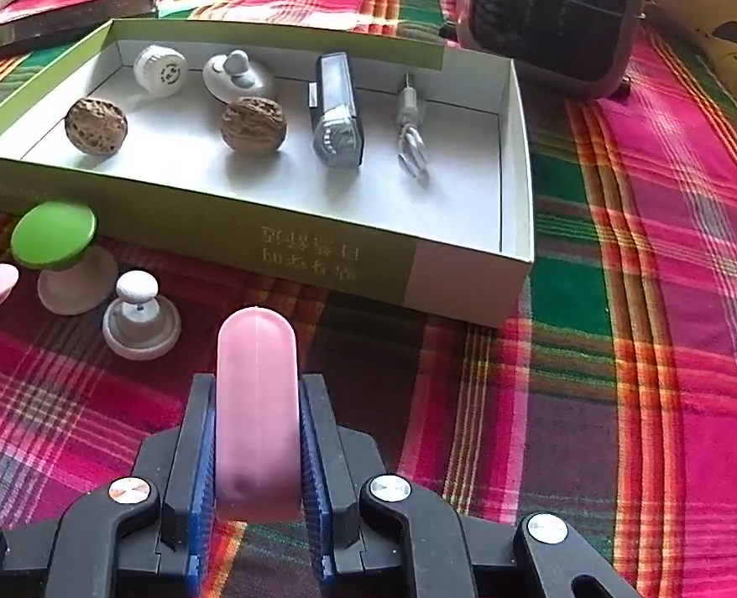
* **z offset point column 331, row 356 from point column 418, row 477:** 2.2 centimeters
* **estimated depth of point column 121, row 137:** 21.4 centimeters
* **point column 299, row 568 depth estimate:** 12.7 centimeters
